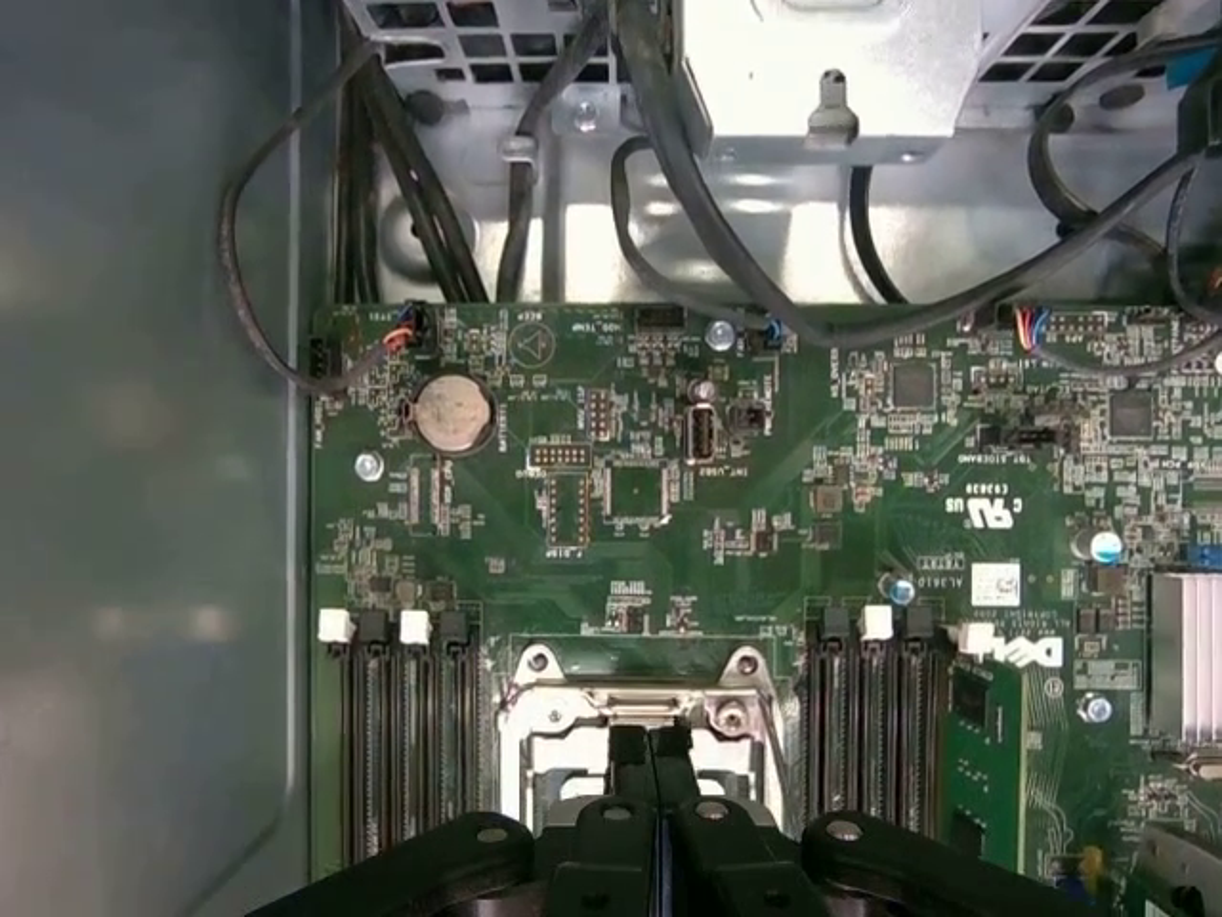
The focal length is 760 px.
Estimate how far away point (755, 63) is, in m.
0.121
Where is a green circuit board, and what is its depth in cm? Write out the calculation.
Pixel: (663, 497)
Edges: (311, 587), (1148, 609)
Apparent size = sqrt((1148 - 311)^2 + (609 - 587)^2) = 837 px
Actual size: about 22.5 cm
Distance from the camera = focal length * actual size / apparent size = 760 * 22.5 / 837 = 20.4 cm
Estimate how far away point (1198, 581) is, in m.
0.190
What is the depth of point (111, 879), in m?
0.130
